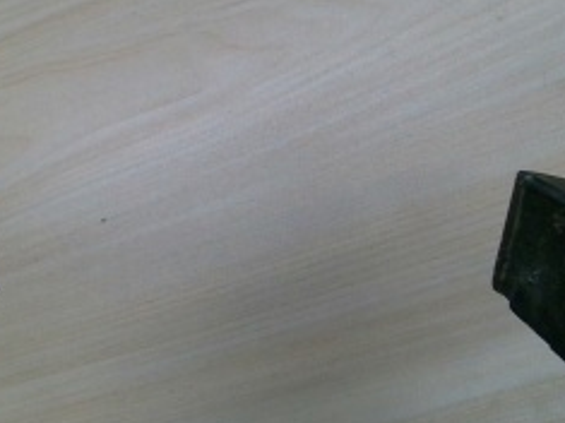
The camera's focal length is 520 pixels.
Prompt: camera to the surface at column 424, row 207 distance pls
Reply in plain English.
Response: Close to 17.2 cm.

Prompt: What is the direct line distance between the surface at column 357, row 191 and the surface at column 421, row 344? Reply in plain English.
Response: roughly 5.0 cm

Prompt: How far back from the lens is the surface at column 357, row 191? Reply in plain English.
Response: The surface at column 357, row 191 sits about 17.5 cm away.

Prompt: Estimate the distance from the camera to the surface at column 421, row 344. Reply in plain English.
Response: It's roughly 16.3 cm from the lens.

